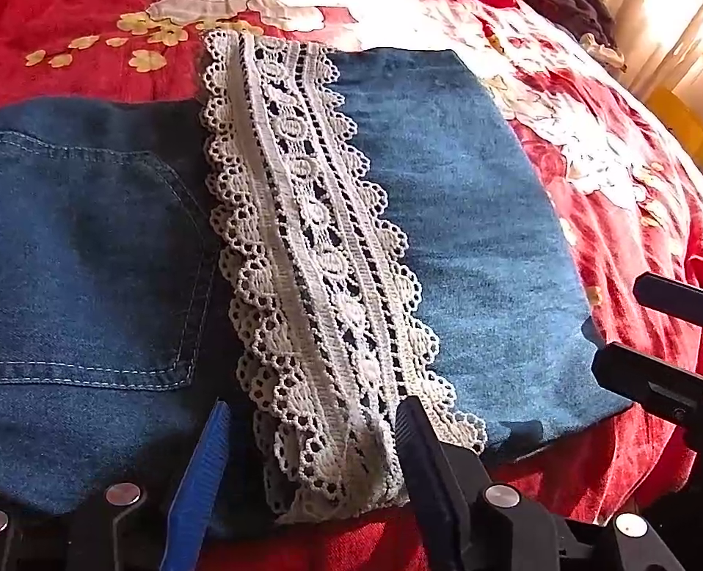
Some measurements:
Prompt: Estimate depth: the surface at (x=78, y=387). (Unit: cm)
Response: 10.8

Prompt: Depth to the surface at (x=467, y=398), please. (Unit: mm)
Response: 157

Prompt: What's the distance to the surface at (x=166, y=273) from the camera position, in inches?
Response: 5.7

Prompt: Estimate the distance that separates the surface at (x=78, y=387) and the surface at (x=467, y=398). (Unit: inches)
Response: 5.1

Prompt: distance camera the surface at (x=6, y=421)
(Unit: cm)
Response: 8.6

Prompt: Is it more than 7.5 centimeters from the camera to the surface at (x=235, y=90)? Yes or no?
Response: Yes.

